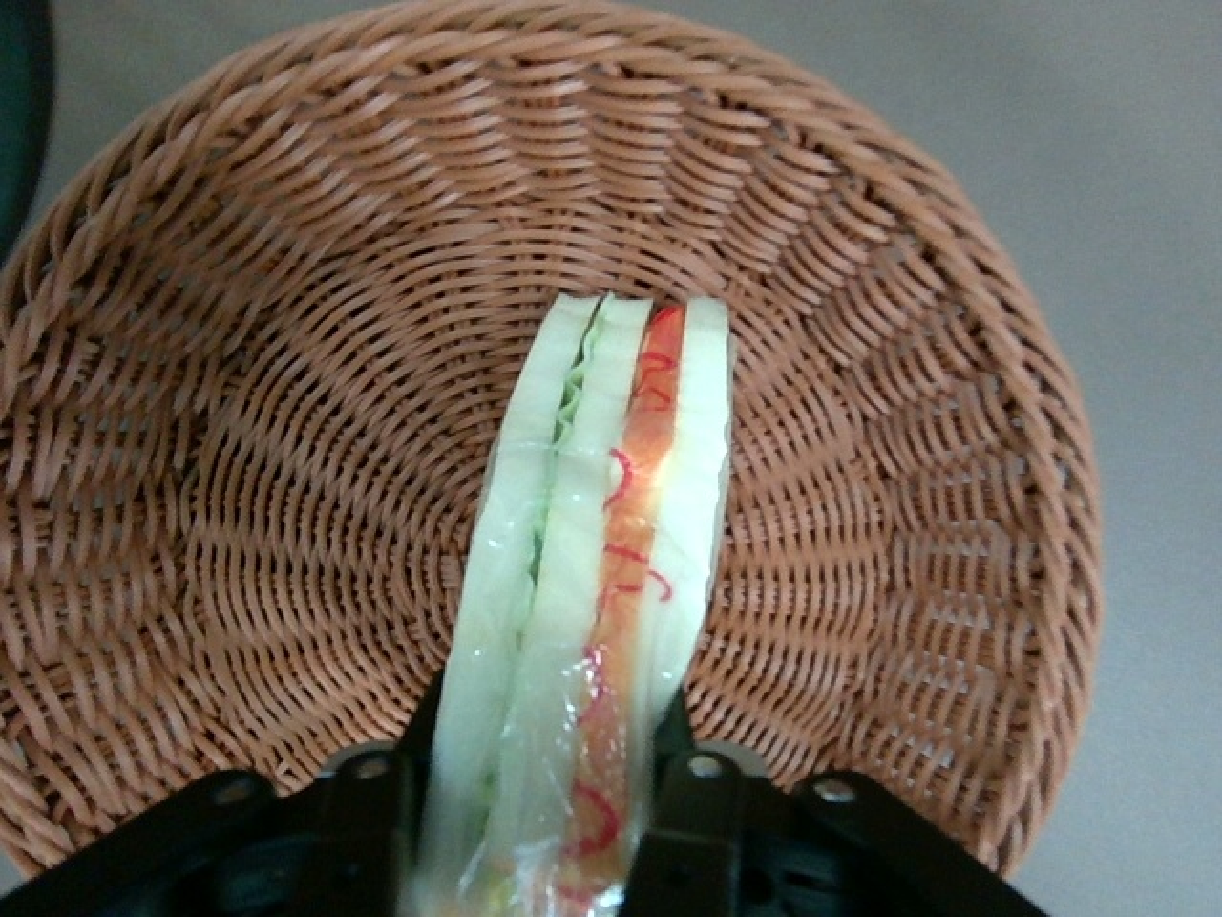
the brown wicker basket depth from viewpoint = 22 centimetres
